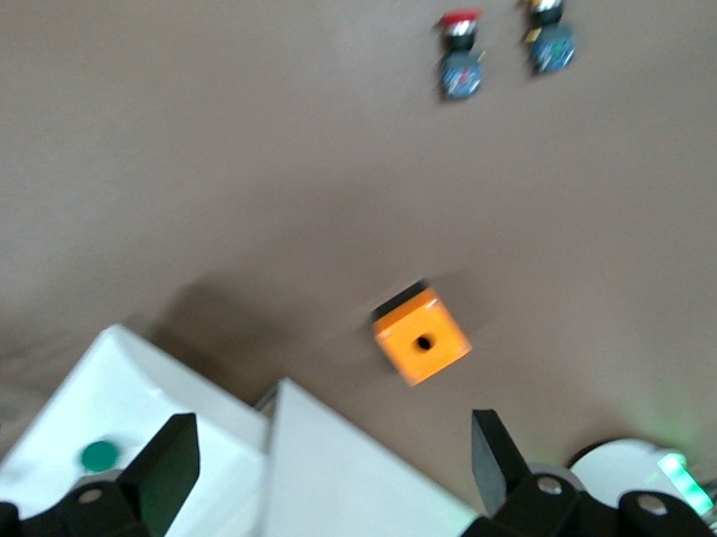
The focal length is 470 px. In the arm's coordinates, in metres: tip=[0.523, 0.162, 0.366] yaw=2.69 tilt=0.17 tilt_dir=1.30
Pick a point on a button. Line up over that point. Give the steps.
Button: pixel (99, 454)
Where the gripper would land: (341, 211)
Offset right in the picture ≈ -0.254 m
Offset up in the picture ≈ -0.229 m
Picture right, in the arm's axes = (cos(yaw), sin(yaw)) = (cos(2.69), sin(2.69)) = (-0.900, 0.436)
Picture up, in the arm's axes = (-sin(yaw), cos(yaw)) = (-0.436, -0.900)
Move = offset right × picture right + offset up × picture up = -0.254 × (-0.900, 0.436) + (-0.229) × (-0.436, -0.900) = (0.328, 0.095) m
Target = tip + move = (0.523, 0.162) + (0.328, 0.095) = (0.851, 0.257) m
Distance to move = √(0.328² + 0.095²) = 0.341 m
Lined up before moving (within 0.02 m)? 0.341 ≥ 0.02, so no
